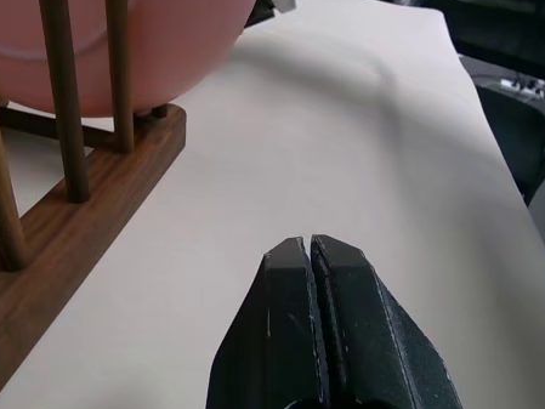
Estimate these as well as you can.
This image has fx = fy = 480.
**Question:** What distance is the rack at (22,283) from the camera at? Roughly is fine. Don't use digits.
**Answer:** Fourteen centimetres.

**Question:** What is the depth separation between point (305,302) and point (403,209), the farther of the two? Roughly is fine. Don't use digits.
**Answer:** Seventeen centimetres.

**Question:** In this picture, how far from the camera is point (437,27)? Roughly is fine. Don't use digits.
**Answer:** Fifty-five centimetres.

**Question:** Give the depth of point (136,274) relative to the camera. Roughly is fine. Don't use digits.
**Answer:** Seventeen centimetres.

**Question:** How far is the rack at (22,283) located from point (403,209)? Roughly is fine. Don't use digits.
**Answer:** Seventeen centimetres.

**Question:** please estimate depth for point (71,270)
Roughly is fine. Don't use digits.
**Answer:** Sixteen centimetres.

